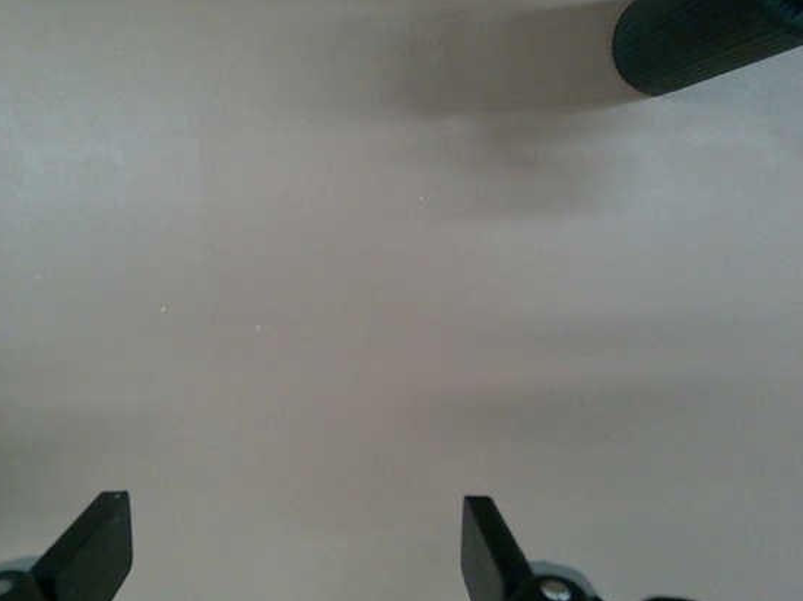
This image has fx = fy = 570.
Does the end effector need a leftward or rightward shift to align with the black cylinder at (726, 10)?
That's right.

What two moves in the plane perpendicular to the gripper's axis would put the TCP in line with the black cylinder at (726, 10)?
You'd move 28.2 centimeters to the right and 23.6 centimeters up.

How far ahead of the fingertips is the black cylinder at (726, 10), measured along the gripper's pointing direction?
Around 25.2 centimeters to go.

